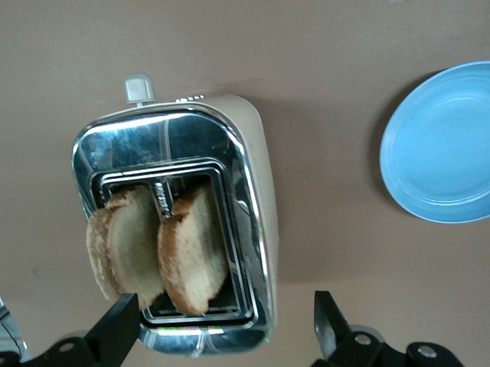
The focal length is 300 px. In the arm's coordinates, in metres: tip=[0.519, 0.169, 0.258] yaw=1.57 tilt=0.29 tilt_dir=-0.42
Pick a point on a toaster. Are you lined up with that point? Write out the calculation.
Toaster: at (256, 229)
Where the gripper would land: (247, 225)
Gap right in the picture ≈ 0.008 m
Gap up in the picture ≈ -0.005 m
Picture right, in the arm's axes = (cos(yaw), sin(yaw)) = (cos(1.57), sin(1.57)) = (0.001, 1.000)
Picture up, in the arm's axes = (-sin(yaw), cos(yaw)) = (-1.000, 0.001)
Move = gap right * picture right + gap up * picture up = 0.008 * (0.001, 1.000) + (-0.005) * (-1.000, 0.001) = (0.005, 0.008) m
New position = tip + move = (0.519, 0.169) + (0.005, 0.008) = (0.524, 0.177) m
Length of the move = sqrt(0.005^2 + 0.008^2) = 0.009 m
Lined up (within 0.02 m)? 0.009 < 0.02, so yes
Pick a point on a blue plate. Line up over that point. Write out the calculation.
Blue plate: at (440, 145)
Where the gripper would land: (247, 225)
Gap right in the picture ≈ 0.226 m
Gap up in the picture ≈ 0.031 m
Picture right, in the arm's axes = (cos(yaw), sin(yaw)) = (cos(1.57), sin(1.57)) = (0.001, 1.000)
Picture up, in the arm's axes = (-sin(yaw), cos(yaw)) = (-1.000, 0.001)
Move = gap right * picture right + gap up * picture up = 0.226 * (0.001, 1.000) + 0.031 * (-1.000, 0.001) = (-0.031, 0.226) m
New position = tip + move = (0.519, 0.169) + (-0.031, 0.226) = (0.488, 0.395) m
Length of the move = sqrt((-0.031)^2 + 0.226^2) = 0.228 m
Lined up before moving (within 0.02 m)? 0.228 >= 0.02, so no
